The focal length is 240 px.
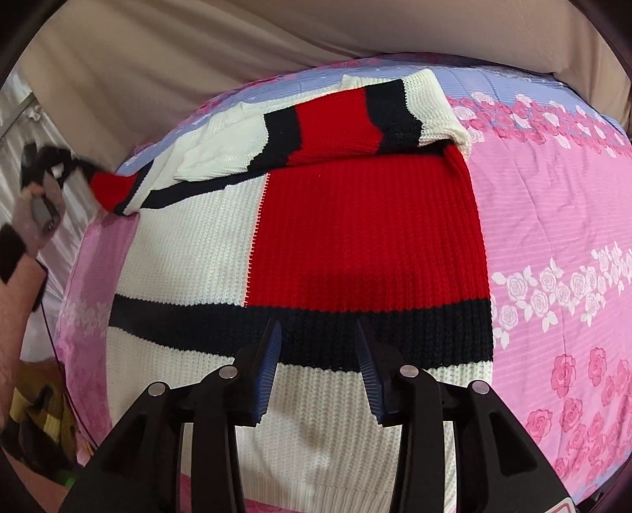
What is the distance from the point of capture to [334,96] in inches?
11.20

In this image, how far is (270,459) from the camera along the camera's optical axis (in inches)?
5.58

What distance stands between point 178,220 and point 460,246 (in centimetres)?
31.6

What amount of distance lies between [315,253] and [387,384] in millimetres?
141

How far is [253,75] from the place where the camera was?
44.3 centimetres

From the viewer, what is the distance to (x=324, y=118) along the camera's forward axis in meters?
0.277

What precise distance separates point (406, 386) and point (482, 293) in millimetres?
121

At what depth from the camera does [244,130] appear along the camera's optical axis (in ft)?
1.063

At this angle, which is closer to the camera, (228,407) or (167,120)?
(228,407)

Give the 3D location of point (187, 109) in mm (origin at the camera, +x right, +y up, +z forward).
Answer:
(-343, 412, 484)

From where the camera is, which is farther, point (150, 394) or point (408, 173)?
point (408, 173)

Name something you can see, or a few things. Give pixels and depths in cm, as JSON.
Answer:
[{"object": "knit sweater", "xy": [356, 237], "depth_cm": 19.9}]

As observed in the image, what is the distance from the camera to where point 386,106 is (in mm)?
245

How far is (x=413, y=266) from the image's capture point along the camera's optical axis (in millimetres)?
175

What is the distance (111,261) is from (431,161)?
487 mm

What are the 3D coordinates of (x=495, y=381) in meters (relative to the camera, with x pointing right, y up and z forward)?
(0.131, -0.085, 0.129)

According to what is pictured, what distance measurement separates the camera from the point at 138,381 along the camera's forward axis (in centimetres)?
19.4

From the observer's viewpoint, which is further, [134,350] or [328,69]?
[328,69]
